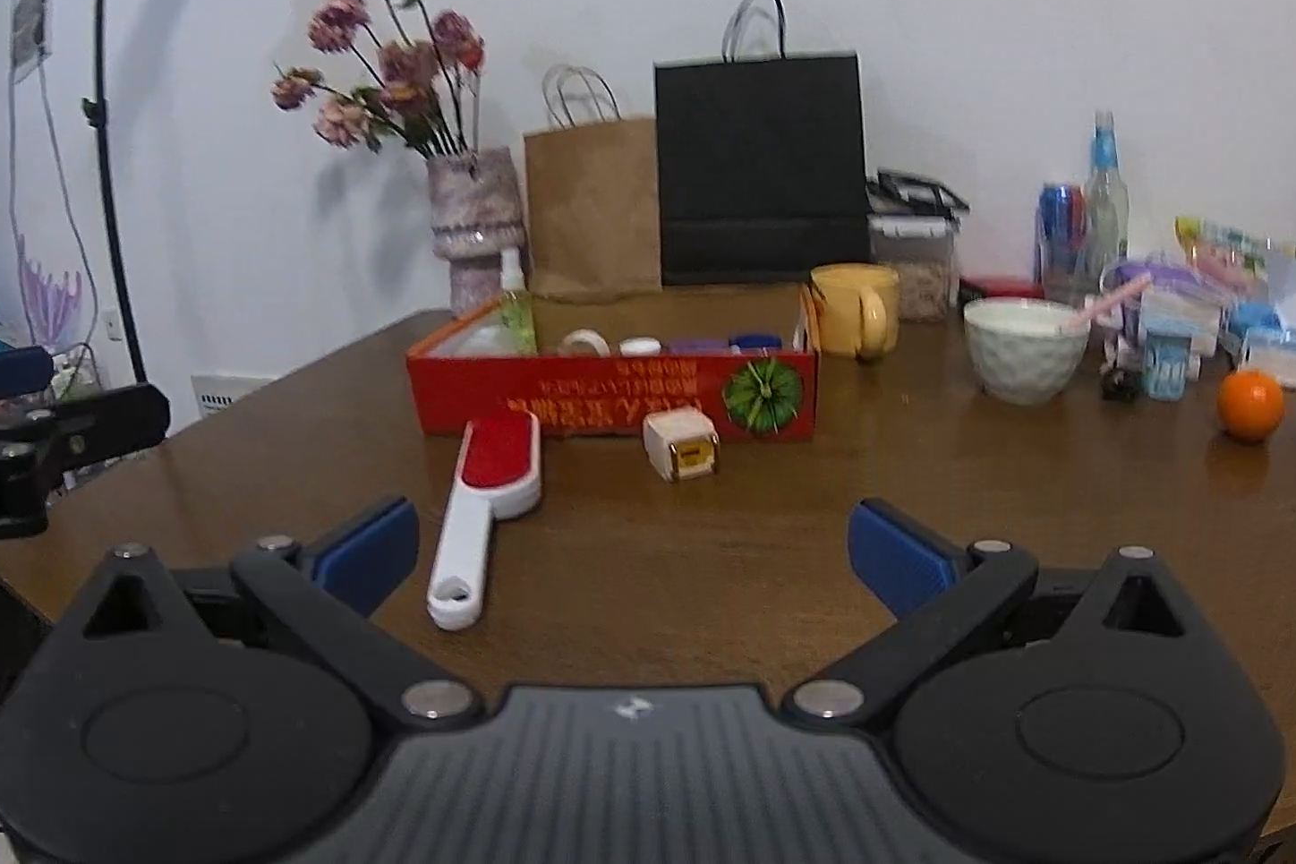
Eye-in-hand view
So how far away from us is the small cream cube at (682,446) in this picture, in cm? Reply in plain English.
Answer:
Along the camera's viewing axis, the small cream cube at (682,446) is 44.4cm out.
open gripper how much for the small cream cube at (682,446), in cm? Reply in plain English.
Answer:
To fit around the small cream cube at (682,446), the fingers should spread 5.1cm.
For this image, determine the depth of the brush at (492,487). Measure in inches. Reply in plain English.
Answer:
Relative to the camera, the brush at (492,487) sits at a depth of 15.7in.
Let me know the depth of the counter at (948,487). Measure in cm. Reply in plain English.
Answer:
The counter at (948,487) appears at a camera distance of 39.8cm.
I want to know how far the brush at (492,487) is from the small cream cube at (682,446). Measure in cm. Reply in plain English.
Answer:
The vector from the brush at (492,487) to the small cream cube at (682,446) has a length of 12.9cm.
